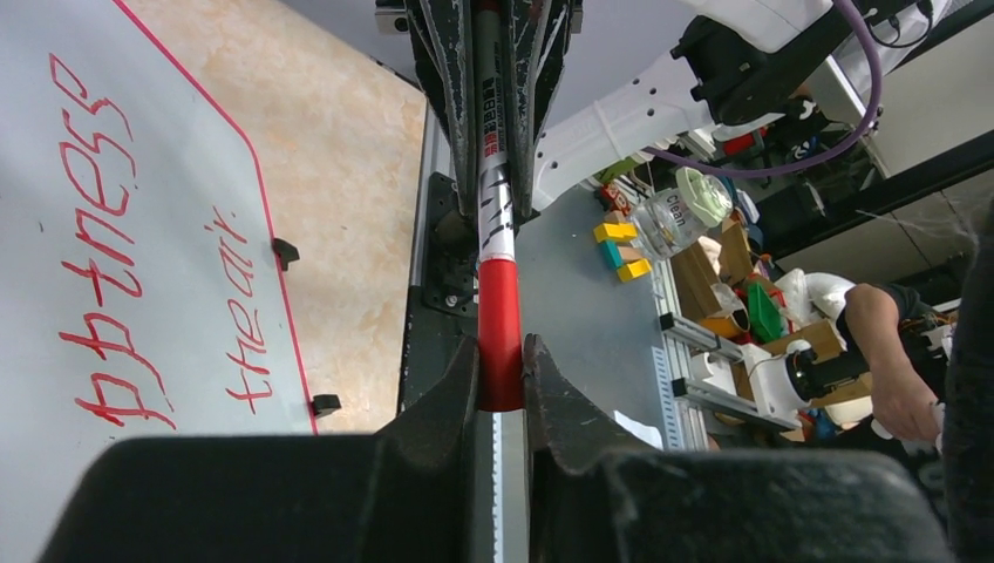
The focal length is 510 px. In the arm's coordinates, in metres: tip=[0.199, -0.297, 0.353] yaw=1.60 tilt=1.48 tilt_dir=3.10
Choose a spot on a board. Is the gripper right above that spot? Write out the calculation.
Board: pixel (150, 351)
Where the gripper would land: (221, 510)
Offset right in the image ~ -0.083 m
Offset up in the image ~ 0.039 m
Image right, in the arm's axes = (cos(yaw), sin(yaw)) = (cos(1.60), sin(1.60)) = (-0.029, 1.000)
Image up, in the arm's axes = (-sin(yaw), cos(yaw)) = (-1.000, -0.029)
Move = offset right * image right + offset up * image up = -0.083 * (-0.029, 1.000) + 0.039 * (-1.000, -0.029) = (-0.037, -0.084) m
New position = tip + move = (0.199, -0.297) + (-0.037, -0.084) = (0.162, -0.381) m
Length of the move = sqrt((-0.037)**2 + (-0.084)**2) = 0.092 m
Lined up (within 0.02 m)? 0.092 >= 0.02, so no
